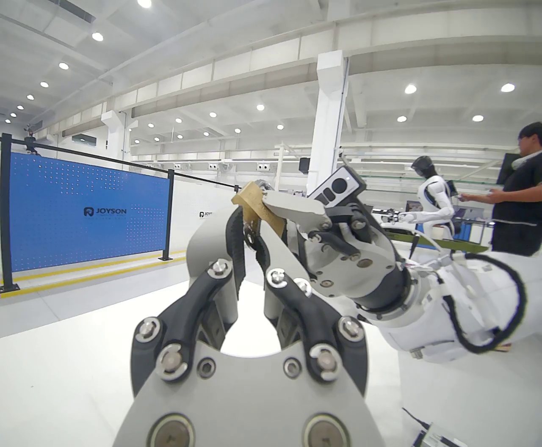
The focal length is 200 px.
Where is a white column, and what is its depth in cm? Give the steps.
Location: (332, 69)
Edges: (315, 121), (342, 123)
Apparent size = sqrt((342 - 315)^2 + (123 - 121)^2) = 27 px
Real size: about 76.9 cm
Distance = focal length * real size / apparent size = 200 * 76.9 / 27 = 569.6 cm
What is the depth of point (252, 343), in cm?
41.9
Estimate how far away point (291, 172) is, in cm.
738.0
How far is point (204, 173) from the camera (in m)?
8.172
